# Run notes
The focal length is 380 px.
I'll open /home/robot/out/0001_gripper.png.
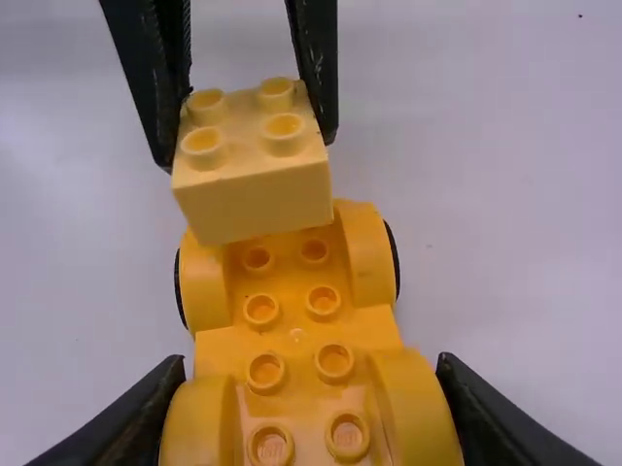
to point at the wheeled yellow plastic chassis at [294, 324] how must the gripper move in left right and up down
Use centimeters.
Left: 0.5 centimetres, then up: 1.2 centimetres.
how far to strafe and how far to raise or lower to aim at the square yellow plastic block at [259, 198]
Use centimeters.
Left: 1.2 centimetres, then up: 4.5 centimetres.
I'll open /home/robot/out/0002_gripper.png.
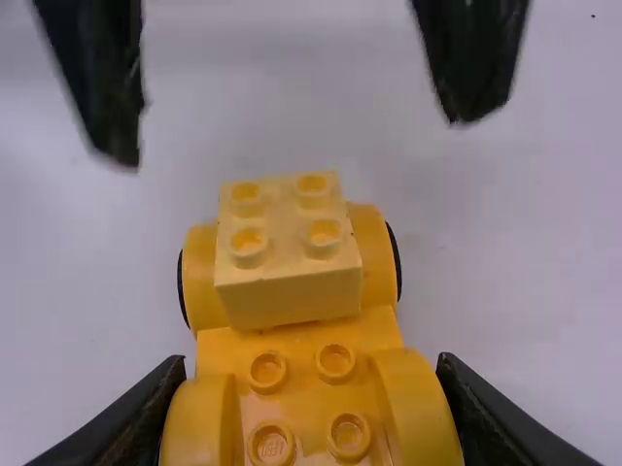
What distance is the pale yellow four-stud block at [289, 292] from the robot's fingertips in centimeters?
2.5 centimetres.
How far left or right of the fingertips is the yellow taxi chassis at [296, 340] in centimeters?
Left: 0.4 centimetres.
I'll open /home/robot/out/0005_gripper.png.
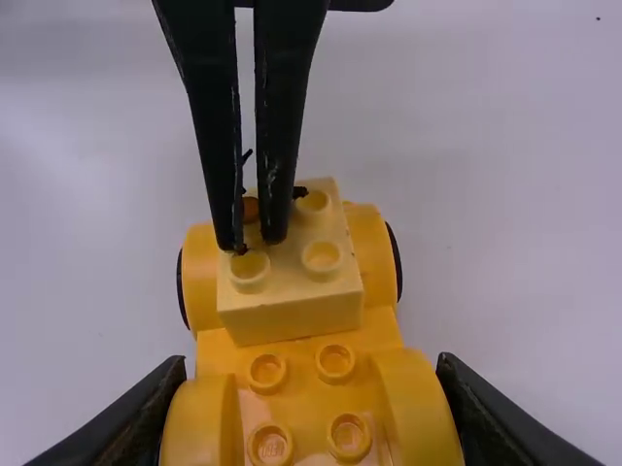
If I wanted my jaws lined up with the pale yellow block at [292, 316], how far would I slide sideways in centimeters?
Left: 0.5 centimetres.
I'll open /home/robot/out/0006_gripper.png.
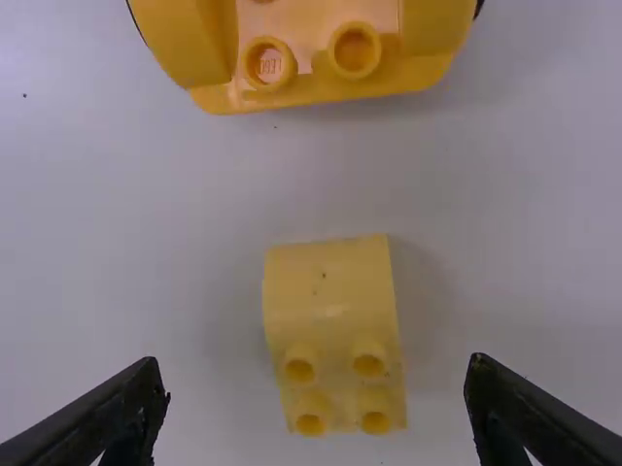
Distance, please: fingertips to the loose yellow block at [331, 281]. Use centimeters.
2.8 centimetres.
